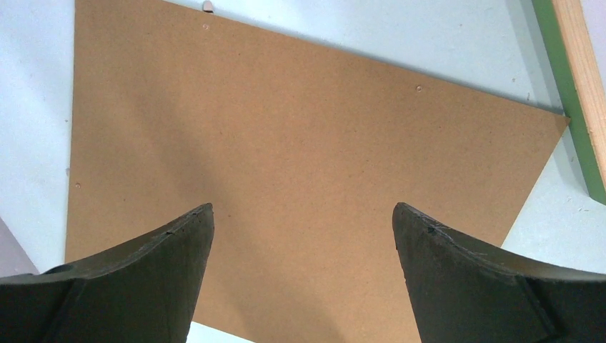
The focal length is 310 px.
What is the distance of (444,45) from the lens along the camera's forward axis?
0.761ft

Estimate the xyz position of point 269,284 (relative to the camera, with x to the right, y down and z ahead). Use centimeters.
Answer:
(-3.7, 11.4, 31.2)

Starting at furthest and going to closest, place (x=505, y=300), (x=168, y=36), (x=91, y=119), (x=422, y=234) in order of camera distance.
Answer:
(x=91, y=119) > (x=168, y=36) > (x=422, y=234) > (x=505, y=300)

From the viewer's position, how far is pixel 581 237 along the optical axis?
256 mm

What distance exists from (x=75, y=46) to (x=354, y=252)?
0.316 metres

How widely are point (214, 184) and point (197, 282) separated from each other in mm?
171

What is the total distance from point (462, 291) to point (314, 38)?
216 mm

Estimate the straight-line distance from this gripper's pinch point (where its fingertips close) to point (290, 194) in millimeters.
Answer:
133

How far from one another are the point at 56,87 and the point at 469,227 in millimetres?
400

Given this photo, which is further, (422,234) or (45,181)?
(45,181)

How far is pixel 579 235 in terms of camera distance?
0.840 ft

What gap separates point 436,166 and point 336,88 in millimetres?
106

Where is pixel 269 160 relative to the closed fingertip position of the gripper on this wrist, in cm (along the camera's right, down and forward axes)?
(-3.0, -2.9, 12.7)

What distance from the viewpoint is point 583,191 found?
24.7cm

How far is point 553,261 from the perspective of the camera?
0.265 metres

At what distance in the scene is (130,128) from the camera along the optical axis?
28.7 cm

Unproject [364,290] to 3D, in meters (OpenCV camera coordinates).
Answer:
(0.057, 0.116, 0.299)

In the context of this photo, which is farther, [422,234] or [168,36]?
[168,36]

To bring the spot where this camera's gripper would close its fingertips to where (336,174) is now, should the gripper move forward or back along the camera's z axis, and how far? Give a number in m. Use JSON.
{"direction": "forward", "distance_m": 0.122}

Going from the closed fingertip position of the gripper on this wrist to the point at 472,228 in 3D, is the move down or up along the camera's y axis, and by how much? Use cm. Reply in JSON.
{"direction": "down", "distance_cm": 3.0}

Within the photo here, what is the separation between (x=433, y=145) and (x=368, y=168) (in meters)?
0.056

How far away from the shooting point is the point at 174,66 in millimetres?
265

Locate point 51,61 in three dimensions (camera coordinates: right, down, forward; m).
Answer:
(-0.233, -0.102, 0.279)

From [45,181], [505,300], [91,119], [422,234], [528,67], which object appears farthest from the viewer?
[45,181]

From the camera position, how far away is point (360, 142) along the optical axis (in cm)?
26.0

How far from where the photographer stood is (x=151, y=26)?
10.17 inches

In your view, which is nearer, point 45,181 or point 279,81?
point 279,81
